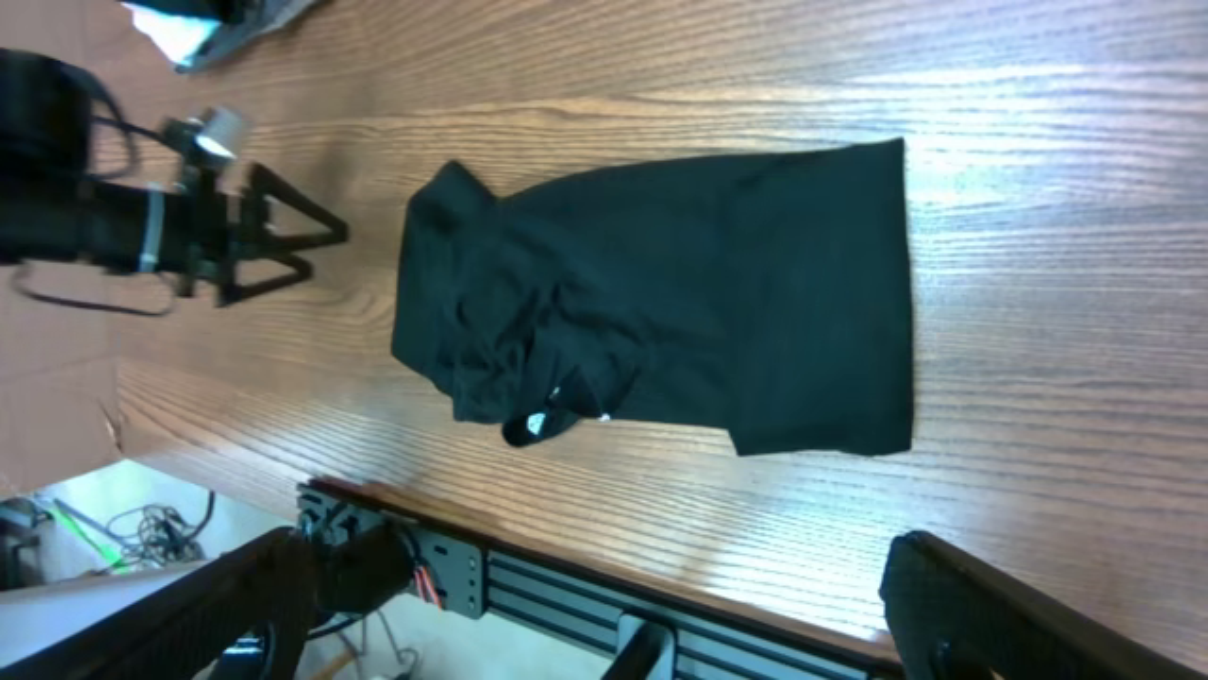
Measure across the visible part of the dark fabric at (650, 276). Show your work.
True size ~ 18.2 cm
Endpoints: (648, 163), (654, 420)
Apparent size = sqrt((654 - 648)**2 + (420 - 163)**2) = 257 px
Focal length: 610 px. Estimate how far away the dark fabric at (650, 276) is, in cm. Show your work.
Depth = focal length * true size / apparent size = 610 * 18.2 / 257 = 43.2 cm
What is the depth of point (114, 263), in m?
0.401
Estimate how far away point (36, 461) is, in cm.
79.1
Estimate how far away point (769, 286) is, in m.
0.389
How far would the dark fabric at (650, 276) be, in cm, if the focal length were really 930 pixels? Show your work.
Depth = focal length * true size / apparent size = 930 * 18.2 / 257 = 65.9 cm
